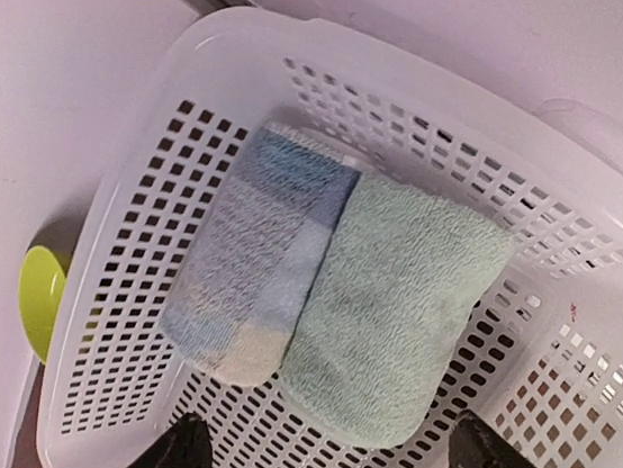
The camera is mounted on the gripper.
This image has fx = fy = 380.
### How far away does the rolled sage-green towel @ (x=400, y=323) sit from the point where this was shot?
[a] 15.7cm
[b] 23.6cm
[a]

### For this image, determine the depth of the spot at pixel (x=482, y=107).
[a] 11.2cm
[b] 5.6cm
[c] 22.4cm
[a]

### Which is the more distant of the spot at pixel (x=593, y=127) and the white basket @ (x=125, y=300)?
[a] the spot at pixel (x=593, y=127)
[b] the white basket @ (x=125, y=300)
[b]

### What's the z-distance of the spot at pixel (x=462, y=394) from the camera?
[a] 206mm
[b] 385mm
[a]

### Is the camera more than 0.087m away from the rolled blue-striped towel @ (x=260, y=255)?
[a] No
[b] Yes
[b]

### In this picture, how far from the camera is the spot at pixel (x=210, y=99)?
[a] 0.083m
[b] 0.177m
[b]

